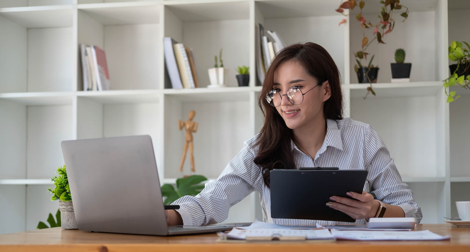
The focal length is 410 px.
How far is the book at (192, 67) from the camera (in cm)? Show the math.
Edges: (188, 47), (198, 87)
True size ≈ 23.8 cm
Size in the image = √((198 − 188)² + (87 − 47)²) = 41 px
Distance from the camera = focal length × true size ÷ size in the image = 410 × 23.8 ÷ 41 = 238.0 cm
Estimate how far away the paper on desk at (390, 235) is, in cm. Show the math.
Edges: (332, 234), (448, 235)
True size ≈ 22.8 cm
Size in the image = √((448 − 332)² + (235 − 234)²) = 116 px
Distance from the camera = focal length × true size ÷ size in the image = 410 × 22.8 ÷ 116 = 80.6 cm
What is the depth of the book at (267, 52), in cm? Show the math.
Edges: (263, 36), (268, 67)
True size ≈ 18.0 cm
Size in the image = √((268 − 263)² + (67 − 36)²) = 31 px
Distance from the camera = focal length × true size ÷ size in the image = 410 × 18.0 ÷ 31 = 238.1 cm
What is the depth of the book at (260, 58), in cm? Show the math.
Edges: (259, 23), (261, 85)
True size ≈ 34.6 cm
Size in the image = √((261 − 259)² + (85 − 23)²) = 62 px
Distance from the camera = focal length × true size ÷ size in the image = 410 × 34.6 ÷ 62 = 228.8 cm
